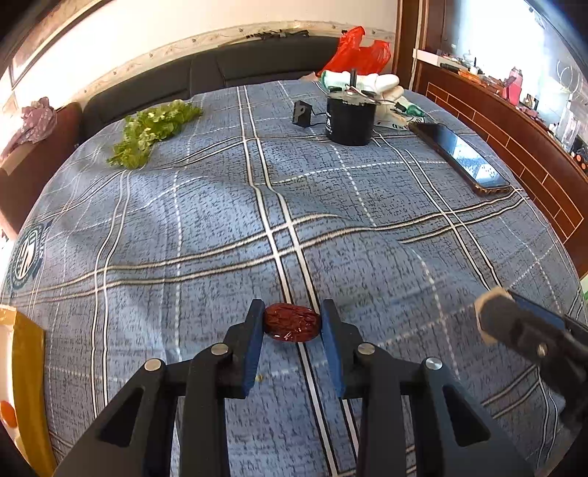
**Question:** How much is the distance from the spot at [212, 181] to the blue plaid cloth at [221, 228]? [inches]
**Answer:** 1.7

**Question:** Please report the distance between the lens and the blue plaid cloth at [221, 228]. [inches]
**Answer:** 6.1

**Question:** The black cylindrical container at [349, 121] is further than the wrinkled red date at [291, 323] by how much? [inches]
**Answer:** 4.0

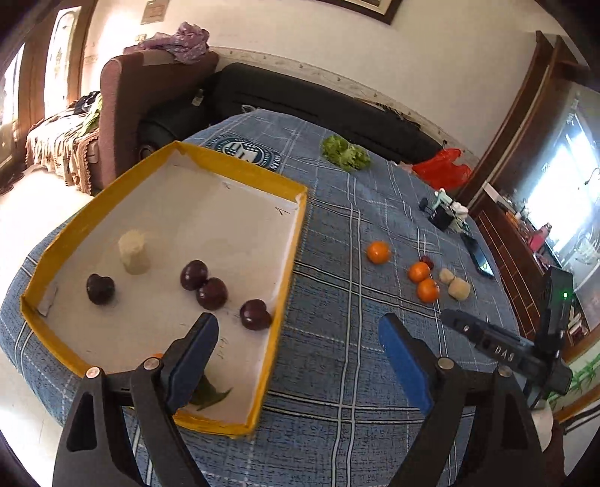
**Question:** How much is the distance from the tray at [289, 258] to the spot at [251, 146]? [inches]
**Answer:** 12.4

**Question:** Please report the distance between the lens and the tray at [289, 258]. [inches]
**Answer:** 9.3

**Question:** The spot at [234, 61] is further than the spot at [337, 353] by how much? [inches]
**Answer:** 42.3

